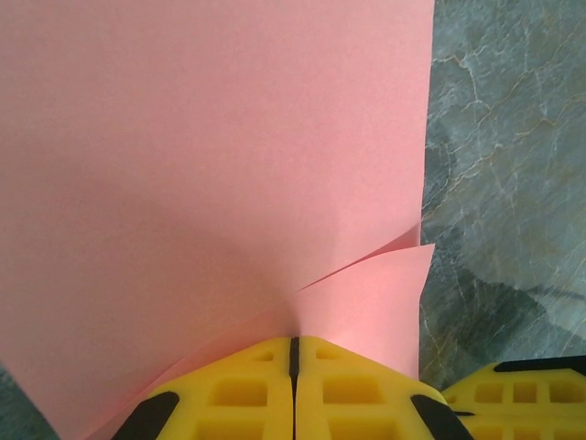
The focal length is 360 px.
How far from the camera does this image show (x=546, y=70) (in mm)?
113

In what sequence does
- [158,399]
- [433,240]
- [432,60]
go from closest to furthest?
[158,399] → [432,60] → [433,240]

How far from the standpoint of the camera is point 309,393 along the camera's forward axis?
6.3cm

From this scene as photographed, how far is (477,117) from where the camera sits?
103 millimetres

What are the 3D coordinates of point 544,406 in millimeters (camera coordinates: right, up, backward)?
(85, -62, -119)

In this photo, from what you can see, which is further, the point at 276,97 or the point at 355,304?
the point at 355,304

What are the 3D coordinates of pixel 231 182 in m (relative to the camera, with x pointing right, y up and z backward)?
(-0.011, 0.007, -0.071)

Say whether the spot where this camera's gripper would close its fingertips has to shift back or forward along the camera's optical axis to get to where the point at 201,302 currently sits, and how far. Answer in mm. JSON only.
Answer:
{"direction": "back", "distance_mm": 17}

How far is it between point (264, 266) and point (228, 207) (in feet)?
0.056

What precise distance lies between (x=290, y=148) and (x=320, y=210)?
0.056ft

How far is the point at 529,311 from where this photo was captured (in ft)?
0.565

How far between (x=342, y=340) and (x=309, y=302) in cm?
2.2

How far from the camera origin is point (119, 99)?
0.056 meters

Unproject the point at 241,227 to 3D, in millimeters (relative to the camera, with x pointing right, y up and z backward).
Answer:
(-10, -1, -75)

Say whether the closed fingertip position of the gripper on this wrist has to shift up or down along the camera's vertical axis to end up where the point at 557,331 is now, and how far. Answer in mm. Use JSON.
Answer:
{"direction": "down", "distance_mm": 28}

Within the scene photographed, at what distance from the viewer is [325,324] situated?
10.0 cm

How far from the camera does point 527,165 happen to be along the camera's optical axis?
0.414ft

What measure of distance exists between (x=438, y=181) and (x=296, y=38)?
2.33 inches

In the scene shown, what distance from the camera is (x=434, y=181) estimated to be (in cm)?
10.2

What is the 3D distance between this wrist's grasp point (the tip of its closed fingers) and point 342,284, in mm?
22

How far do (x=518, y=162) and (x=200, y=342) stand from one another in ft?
0.385

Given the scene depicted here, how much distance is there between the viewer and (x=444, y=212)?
110mm

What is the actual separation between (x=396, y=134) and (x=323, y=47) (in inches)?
1.16

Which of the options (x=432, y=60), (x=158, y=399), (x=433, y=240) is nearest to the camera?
(x=158, y=399)

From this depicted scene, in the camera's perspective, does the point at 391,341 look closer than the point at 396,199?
No

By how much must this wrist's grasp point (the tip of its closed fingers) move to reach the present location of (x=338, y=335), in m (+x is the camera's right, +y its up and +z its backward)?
(0.013, 0.002, -0.011)

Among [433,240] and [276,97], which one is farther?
[433,240]
